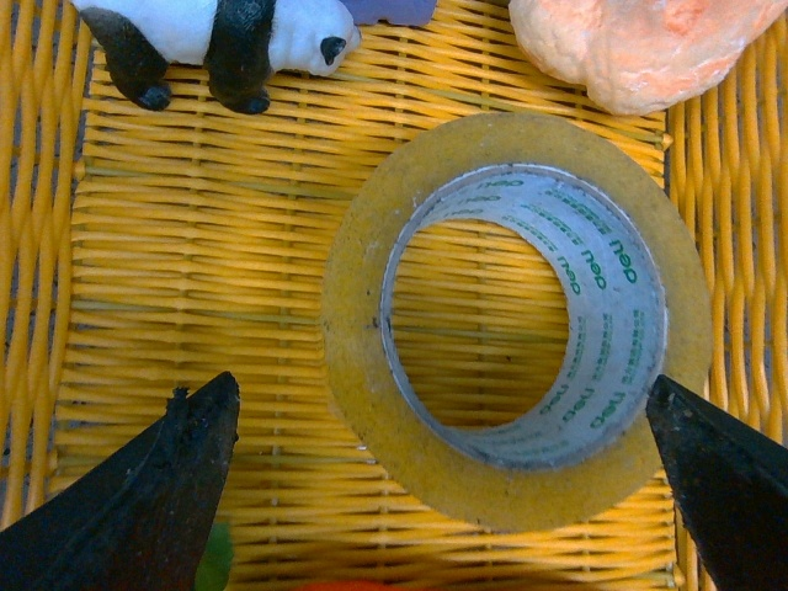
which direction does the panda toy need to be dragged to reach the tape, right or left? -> right
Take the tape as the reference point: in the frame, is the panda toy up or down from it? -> up
